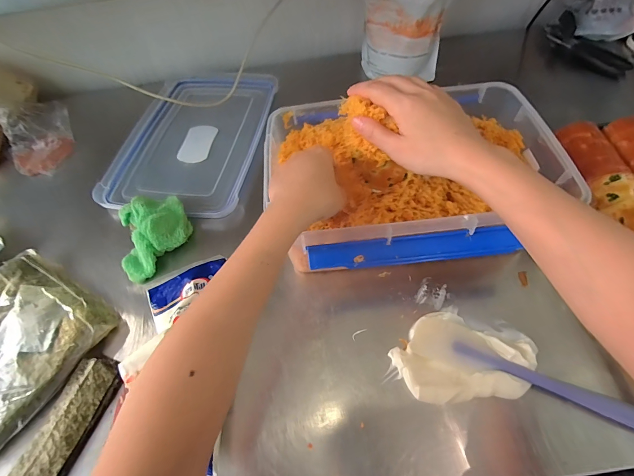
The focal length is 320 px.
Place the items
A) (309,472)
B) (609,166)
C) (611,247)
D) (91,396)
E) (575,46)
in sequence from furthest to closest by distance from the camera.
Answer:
(575,46) > (609,166) > (91,396) > (309,472) > (611,247)

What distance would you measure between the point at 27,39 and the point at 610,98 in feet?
3.843

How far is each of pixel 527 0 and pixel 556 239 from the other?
0.783 m

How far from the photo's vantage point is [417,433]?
33.6cm

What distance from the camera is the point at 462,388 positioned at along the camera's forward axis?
0.340 meters

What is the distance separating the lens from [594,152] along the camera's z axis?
420 mm

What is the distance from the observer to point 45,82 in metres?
0.727

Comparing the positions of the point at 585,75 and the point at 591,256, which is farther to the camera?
the point at 585,75

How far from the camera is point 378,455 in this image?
330 millimetres

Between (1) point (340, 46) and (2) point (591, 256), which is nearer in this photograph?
(2) point (591, 256)

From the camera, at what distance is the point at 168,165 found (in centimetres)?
57.9

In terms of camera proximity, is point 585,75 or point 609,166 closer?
point 609,166

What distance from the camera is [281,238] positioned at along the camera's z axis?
0.266 meters

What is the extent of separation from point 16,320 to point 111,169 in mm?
283

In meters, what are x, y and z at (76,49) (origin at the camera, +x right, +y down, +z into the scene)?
(-0.488, -0.382, 0.642)

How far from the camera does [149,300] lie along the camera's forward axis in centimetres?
43.7

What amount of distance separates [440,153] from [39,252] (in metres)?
0.570

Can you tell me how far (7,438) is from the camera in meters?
0.364

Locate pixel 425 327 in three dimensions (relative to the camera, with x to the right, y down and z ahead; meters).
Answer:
(0.129, 0.108, 0.379)

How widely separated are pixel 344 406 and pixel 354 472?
6.0 centimetres

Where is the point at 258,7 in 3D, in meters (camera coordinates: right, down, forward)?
(-0.121, -0.479, 0.658)

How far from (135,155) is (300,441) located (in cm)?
55.3

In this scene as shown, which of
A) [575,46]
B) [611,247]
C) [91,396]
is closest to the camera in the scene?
[611,247]
